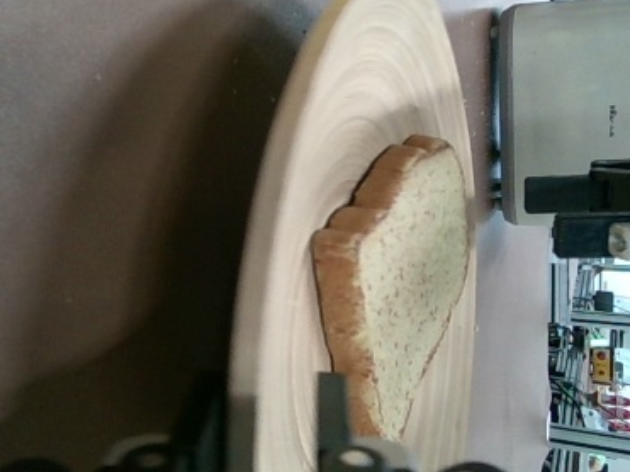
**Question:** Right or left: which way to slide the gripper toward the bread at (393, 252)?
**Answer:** right

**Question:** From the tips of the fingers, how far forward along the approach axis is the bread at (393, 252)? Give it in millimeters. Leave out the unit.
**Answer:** 92

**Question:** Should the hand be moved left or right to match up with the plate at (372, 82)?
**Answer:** right

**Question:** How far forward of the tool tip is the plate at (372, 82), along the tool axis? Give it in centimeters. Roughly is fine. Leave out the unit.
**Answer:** 10

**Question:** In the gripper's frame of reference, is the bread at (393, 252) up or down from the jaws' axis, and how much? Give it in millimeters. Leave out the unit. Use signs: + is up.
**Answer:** 29

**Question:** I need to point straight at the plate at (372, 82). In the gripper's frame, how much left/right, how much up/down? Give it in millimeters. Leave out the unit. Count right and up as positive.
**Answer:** [34, 95]

